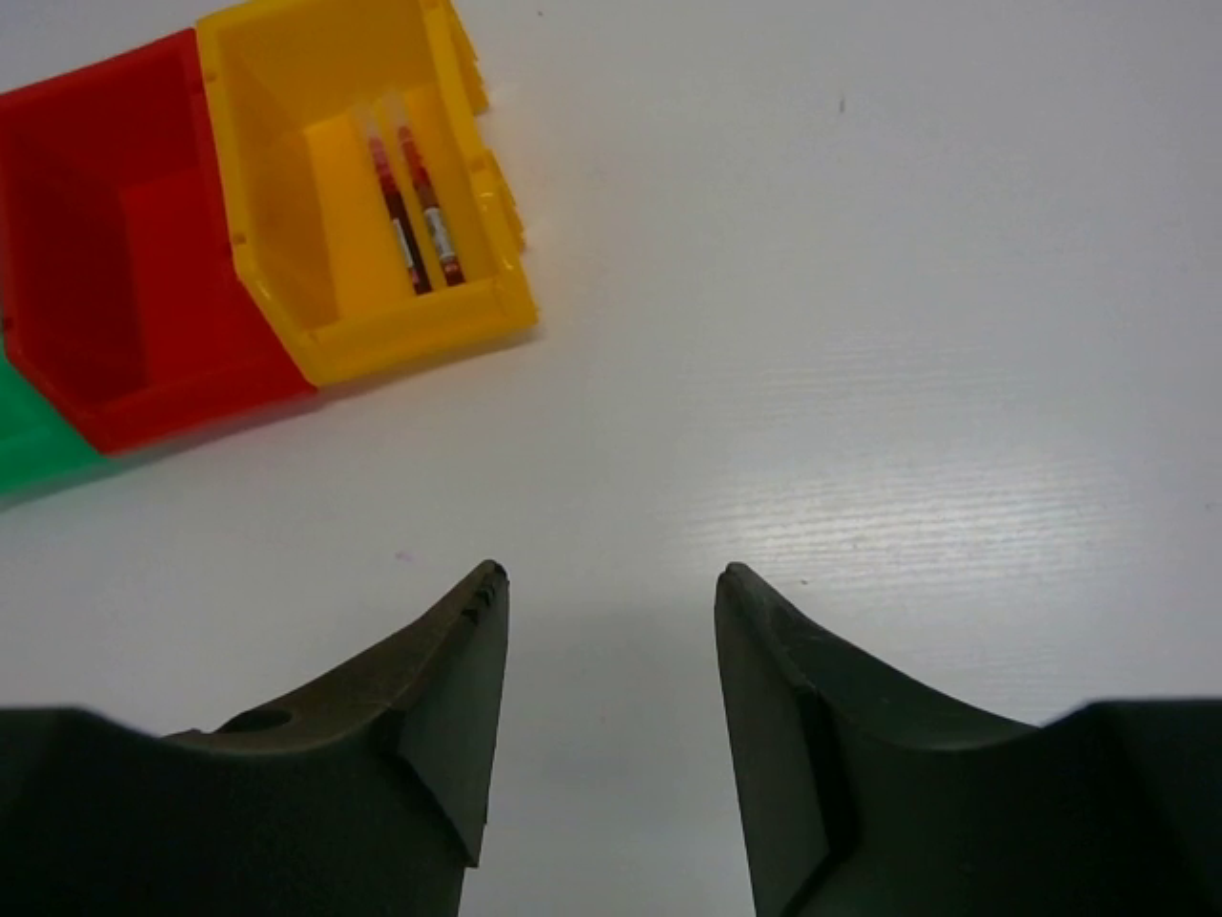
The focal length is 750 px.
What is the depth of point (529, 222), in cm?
40.2
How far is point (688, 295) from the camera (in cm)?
38.1
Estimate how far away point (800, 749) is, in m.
0.080
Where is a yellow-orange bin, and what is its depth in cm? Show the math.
Pixel: (411, 325)
Edges: (226, 207), (489, 151)
Size in the image = sqrt((489 - 226)**2 + (207 - 151)**2) = 269 px
True size ~ 12.2 cm
Distance from the camera = focal length * true size / size in the image = 750 * 12.2 / 269 = 34.0 cm
